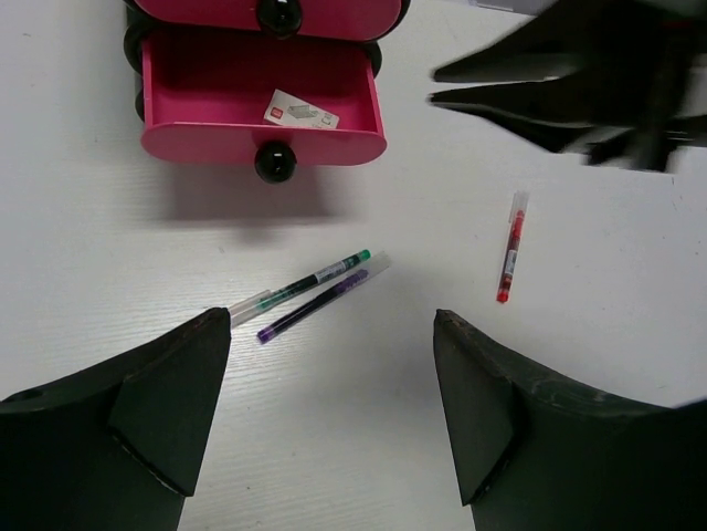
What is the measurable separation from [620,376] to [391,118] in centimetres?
36.3

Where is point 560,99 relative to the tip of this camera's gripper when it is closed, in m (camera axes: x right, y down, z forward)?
(0.096, -0.088, 0.031)

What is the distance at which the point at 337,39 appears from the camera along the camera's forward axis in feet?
1.128

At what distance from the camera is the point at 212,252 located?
365 mm

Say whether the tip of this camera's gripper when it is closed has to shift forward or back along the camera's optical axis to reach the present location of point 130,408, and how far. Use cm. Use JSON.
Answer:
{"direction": "back", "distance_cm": 6.6}

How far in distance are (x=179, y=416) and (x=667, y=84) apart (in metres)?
0.196

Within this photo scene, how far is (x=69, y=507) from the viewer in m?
0.069

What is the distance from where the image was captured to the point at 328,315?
374 mm

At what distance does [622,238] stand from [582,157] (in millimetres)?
115

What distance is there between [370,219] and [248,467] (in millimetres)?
241

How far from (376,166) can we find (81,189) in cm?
27.0

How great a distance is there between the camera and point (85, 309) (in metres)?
0.321

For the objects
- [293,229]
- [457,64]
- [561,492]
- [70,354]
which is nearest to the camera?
[561,492]

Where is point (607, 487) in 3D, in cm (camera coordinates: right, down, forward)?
(3.4, 2.8, 5.5)

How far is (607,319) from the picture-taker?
46.4 centimetres

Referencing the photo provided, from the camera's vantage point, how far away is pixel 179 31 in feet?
1.051

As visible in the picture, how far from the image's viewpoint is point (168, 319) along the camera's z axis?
1.102ft

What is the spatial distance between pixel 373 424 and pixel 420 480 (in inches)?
2.26

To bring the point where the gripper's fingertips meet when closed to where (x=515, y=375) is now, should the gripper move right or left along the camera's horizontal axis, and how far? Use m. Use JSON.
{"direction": "right", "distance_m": 0.040}

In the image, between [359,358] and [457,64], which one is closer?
[457,64]

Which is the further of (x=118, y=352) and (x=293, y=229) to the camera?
(x=293, y=229)

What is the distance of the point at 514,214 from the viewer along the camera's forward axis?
481 millimetres

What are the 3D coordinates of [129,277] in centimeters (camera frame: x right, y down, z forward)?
(-16.9, 0.6, 33.9)

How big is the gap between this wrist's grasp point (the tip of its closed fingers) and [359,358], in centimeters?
22.7

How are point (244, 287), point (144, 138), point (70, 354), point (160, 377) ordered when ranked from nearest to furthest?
point (160, 377), point (144, 138), point (70, 354), point (244, 287)

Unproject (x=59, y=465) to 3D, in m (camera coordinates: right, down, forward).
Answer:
(-0.042, 0.029, 0.063)

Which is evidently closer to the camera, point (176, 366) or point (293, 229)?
point (176, 366)
